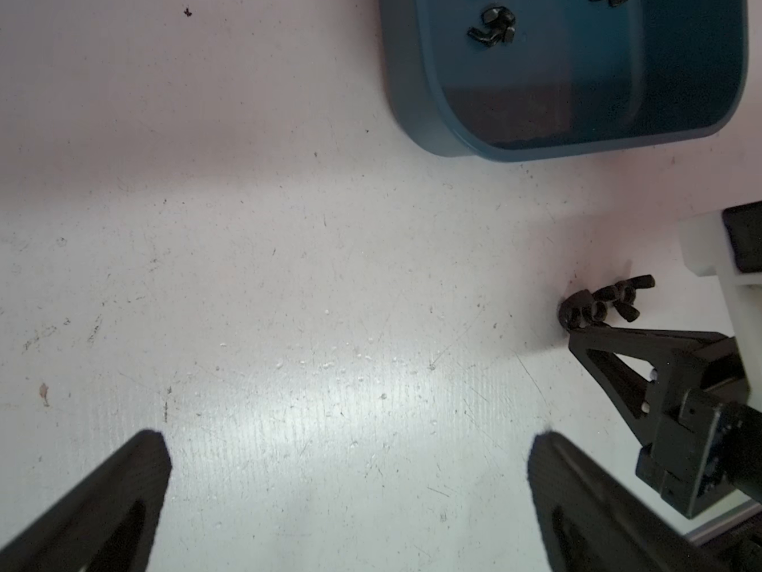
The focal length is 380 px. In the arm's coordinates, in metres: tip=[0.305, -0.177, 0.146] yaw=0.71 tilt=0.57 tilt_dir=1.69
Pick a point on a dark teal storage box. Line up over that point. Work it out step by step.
Dark teal storage box: at (605, 77)
Going straight down, the gripper lands at: (269, 329)
Offset right in the image ≈ 0.258 m
Offset up in the image ≈ 0.165 m
Image right, in the arm's axes = (cos(yaw), sin(yaw)) = (cos(0.71), sin(0.71)) = (0.758, 0.652)
Image up, in the arm's axes = (-sin(yaw), cos(yaw)) = (-0.652, 0.758)
Move = offset right * image right + offset up * image up = 0.258 * (0.758, 0.652) + 0.165 * (-0.652, 0.758) = (0.088, 0.293) m
Target = tip + move = (0.305, -0.177) + (0.088, 0.293) = (0.393, 0.116) m
Length of the move = sqrt(0.088^2 + 0.293^2) = 0.306 m
Lined up to begin with (within 0.02 m)? 0.306 >= 0.02, so no
